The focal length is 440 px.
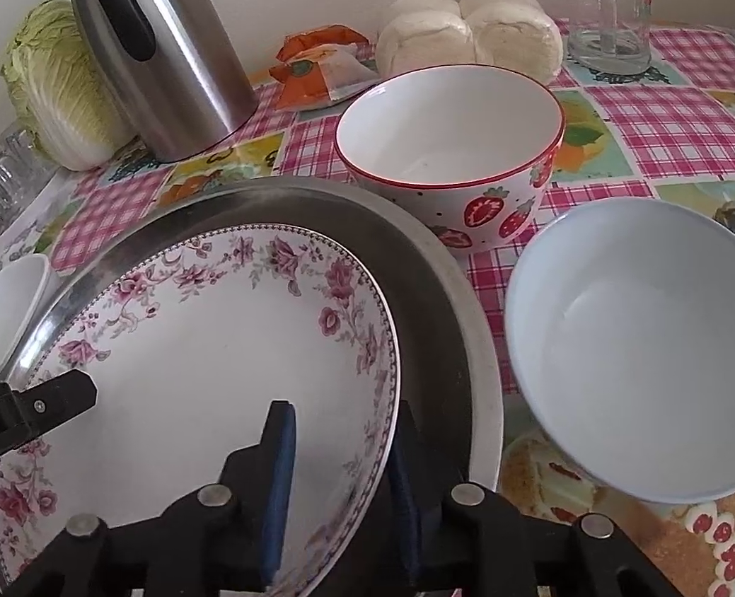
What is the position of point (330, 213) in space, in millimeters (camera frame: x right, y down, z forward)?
(-15, -35, 177)

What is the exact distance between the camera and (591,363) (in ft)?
0.474

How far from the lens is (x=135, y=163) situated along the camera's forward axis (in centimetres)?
41.2

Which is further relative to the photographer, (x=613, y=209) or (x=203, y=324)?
(x=203, y=324)

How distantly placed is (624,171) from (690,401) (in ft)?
0.530

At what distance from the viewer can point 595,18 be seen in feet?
0.864

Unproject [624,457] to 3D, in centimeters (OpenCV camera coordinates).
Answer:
(8.8, 5.3, 12.1)

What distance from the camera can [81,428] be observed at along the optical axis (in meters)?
0.164

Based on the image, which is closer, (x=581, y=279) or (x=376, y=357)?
(x=376, y=357)

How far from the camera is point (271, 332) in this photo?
0.175 meters

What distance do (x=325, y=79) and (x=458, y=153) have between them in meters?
0.149

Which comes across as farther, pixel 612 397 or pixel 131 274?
pixel 131 274

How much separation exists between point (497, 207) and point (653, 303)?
0.078 metres

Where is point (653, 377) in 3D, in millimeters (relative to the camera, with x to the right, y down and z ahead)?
(108, 29, 135)

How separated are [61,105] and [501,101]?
42.2cm

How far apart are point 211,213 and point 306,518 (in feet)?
0.472

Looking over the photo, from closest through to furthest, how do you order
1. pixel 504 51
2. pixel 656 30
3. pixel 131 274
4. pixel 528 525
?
1. pixel 528 525
2. pixel 131 274
3. pixel 504 51
4. pixel 656 30

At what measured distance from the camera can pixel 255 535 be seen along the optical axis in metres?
0.068

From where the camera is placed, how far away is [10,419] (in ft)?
0.374

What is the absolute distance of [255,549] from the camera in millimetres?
65

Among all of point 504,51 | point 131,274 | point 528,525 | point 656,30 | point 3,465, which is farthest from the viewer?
point 656,30

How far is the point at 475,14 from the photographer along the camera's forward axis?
26.9 centimetres

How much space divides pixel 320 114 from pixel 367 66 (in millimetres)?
60
